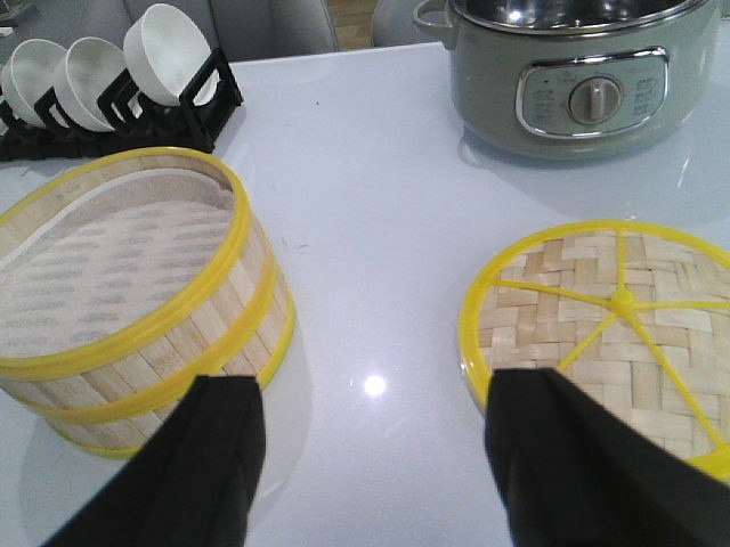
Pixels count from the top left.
(1) Give me the depth of pixel (171, 293). [cm] Roughly is fine. Write numbers in words.
Solution: forty centimetres
(2) From the camera, how far is pixel (519, 108)? [cm] Roughly is fine. Write numbers in words.
Solution: fifty centimetres
(3) Kindly provide the distance between pixel (655, 164) and pixel (688, 388). [cm] Roughly is fine. Write numbers in words.
Solution: twenty-six centimetres
(4) what is distance between pixel (75, 351) and pixel (171, 293)
[cm] Roughly is fine. Write numbers in words.
Solution: eight centimetres
(5) How much farther from the camera is pixel (146, 413) than pixel (134, 509)? [cm] Roughly is fine. Write numbers in words.
Solution: thirty-one centimetres
(6) What's the z-distance of pixel (75, 351) from the camera? [cm] Roughly is fine. Write numbers in words.
Solution: thirty-four centimetres
(7) Let me know the depth of pixel (655, 164). [cm] Roughly is fine. Write numbers in words.
Solution: fifty-three centimetres
